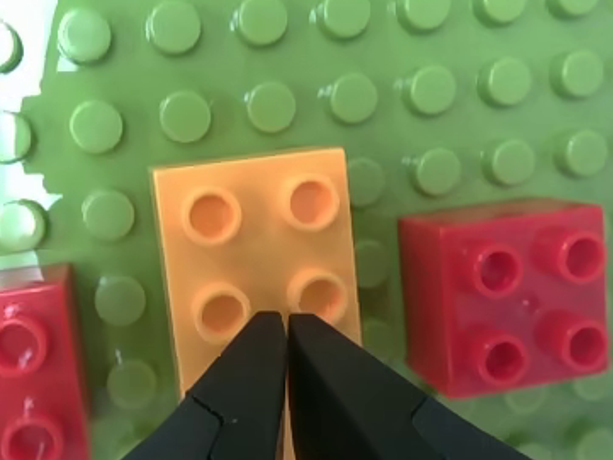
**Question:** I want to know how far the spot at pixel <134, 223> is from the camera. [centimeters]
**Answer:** 12.2 cm

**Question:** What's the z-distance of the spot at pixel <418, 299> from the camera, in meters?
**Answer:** 0.132 m

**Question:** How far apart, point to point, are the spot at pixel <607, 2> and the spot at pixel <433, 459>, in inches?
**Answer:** 4.5 in

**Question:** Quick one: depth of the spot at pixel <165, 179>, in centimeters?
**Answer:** 10.5 cm

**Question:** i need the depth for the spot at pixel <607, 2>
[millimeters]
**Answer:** 141 mm

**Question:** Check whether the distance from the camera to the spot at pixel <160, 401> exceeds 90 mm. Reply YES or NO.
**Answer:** YES

